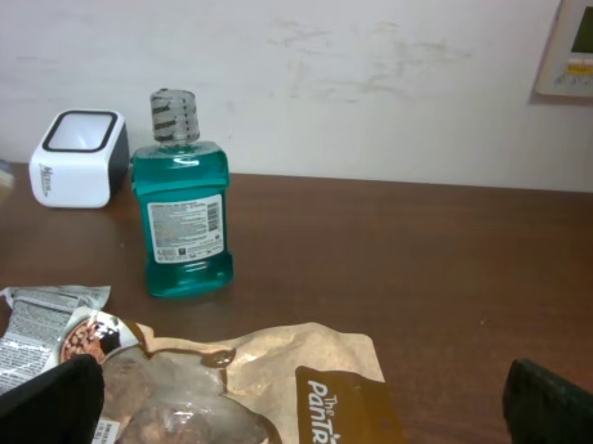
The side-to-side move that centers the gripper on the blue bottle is 9.3 cm left.
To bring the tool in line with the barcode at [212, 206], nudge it left.
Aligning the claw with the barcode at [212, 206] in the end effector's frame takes 7.5 cm left and 5.8 cm down.
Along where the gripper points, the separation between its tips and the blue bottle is 23.4 cm.
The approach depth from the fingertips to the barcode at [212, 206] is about 24.7 cm.
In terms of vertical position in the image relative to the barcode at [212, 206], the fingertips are further down.
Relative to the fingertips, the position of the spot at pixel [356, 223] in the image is higher.
